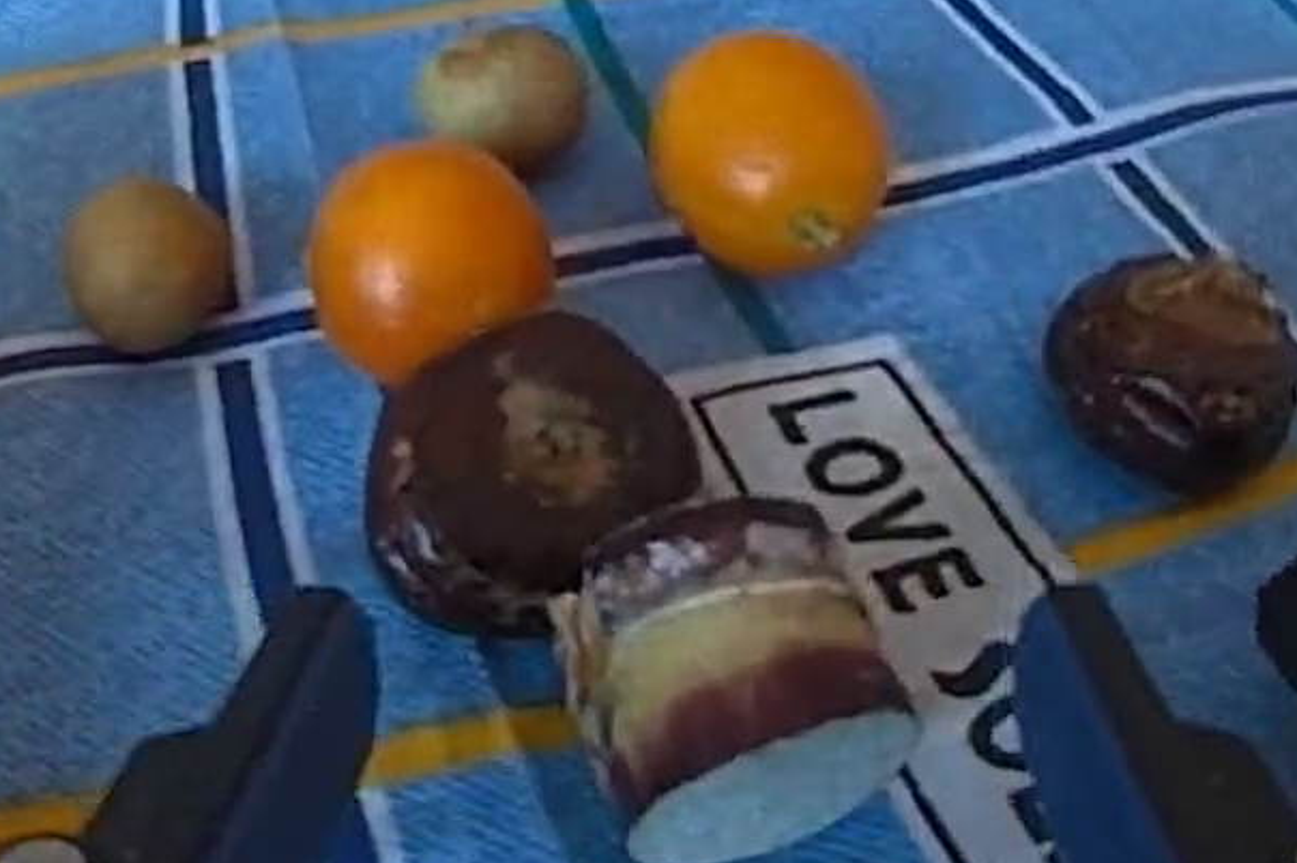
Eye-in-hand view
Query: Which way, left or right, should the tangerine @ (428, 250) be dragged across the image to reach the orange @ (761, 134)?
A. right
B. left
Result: A
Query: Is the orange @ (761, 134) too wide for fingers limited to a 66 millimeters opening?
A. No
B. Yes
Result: A
